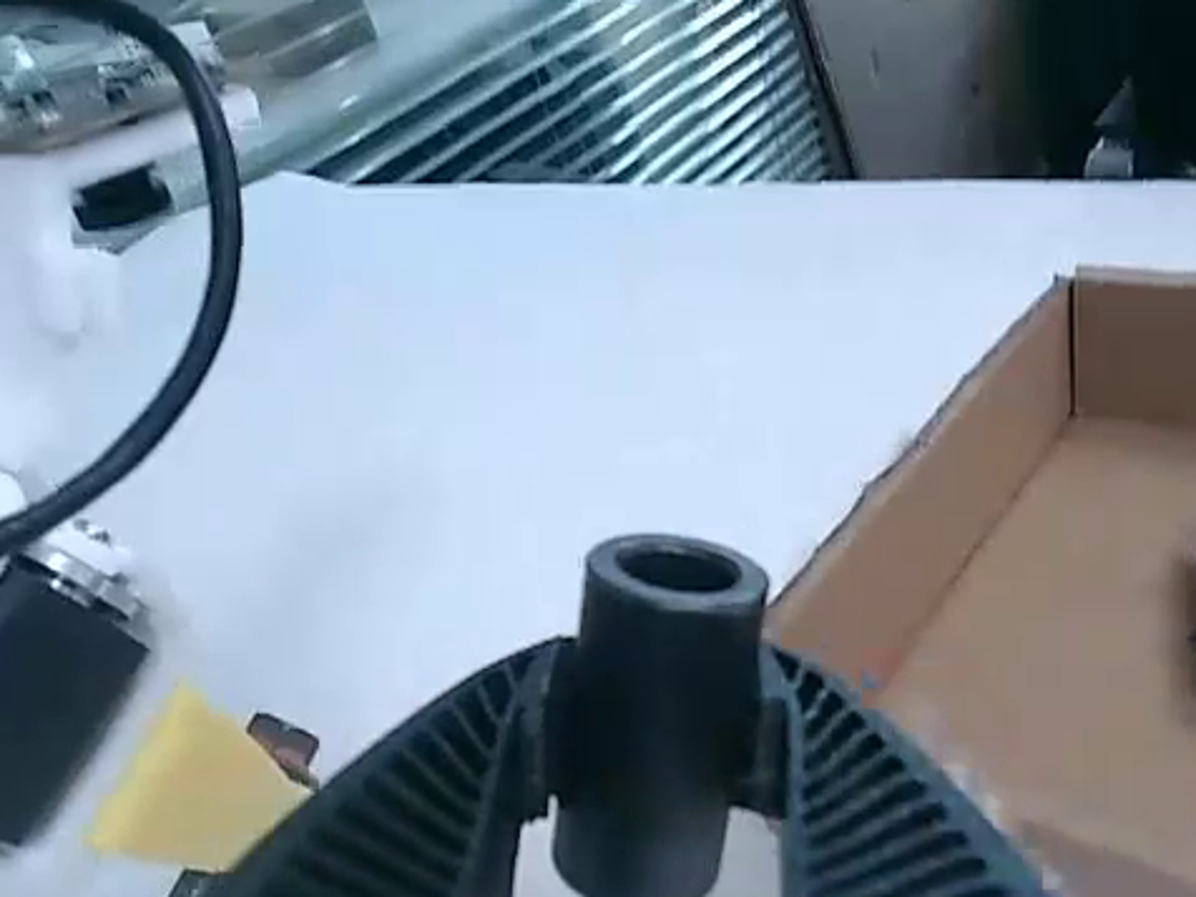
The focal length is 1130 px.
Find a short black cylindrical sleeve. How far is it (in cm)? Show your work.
Pixel: (667, 765)
Edges: (567, 704), (756, 746)
Span in the image = √((756 - 567)² + (746 - 704)²) = 194 px
Physical span ≈ 2.0 cm
Distance from the camera = focal length × physical span / span in the image = 1130 × 2.0 / 194 = 11.6 cm
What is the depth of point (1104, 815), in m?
0.20
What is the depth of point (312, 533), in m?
0.35
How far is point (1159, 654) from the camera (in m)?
0.23
